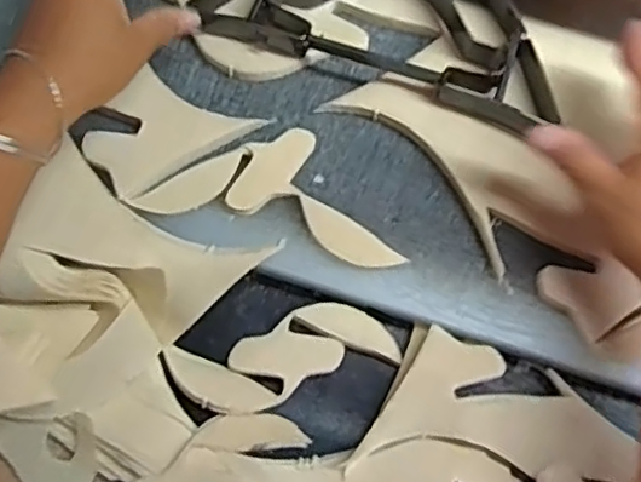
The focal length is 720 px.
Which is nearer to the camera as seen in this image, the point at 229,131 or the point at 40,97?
the point at 40,97

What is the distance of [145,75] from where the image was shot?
506 mm

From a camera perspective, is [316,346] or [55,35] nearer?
[55,35]

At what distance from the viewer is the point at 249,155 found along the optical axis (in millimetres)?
495

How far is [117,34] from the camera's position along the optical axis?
0.422 m

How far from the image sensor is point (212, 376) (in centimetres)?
49.2

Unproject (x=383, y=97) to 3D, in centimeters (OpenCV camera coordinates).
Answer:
(4.5, -10.2, 50.5)

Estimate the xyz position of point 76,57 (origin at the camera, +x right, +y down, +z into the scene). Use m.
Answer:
(-0.138, -0.104, 0.405)

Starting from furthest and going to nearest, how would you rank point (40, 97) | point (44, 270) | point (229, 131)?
point (229, 131) > point (44, 270) > point (40, 97)

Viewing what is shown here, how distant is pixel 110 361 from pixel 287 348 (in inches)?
4.57

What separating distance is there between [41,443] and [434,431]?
24.8 centimetres

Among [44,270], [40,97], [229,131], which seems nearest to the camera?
[40,97]

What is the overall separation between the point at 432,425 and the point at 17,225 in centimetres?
29.4

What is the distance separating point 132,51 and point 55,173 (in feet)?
0.344

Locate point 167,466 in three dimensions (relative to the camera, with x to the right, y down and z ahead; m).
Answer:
(-0.093, 0.136, 0.455)

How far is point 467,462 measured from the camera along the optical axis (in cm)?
46.9

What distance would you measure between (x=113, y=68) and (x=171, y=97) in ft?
0.253

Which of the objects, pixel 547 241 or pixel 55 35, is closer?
pixel 55 35

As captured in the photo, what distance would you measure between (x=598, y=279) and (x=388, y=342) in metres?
0.147

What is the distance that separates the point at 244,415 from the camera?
1.604ft

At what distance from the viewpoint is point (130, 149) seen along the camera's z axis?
1.615 feet

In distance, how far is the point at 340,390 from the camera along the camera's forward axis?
0.512 metres

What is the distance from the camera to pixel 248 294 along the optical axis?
52.1cm
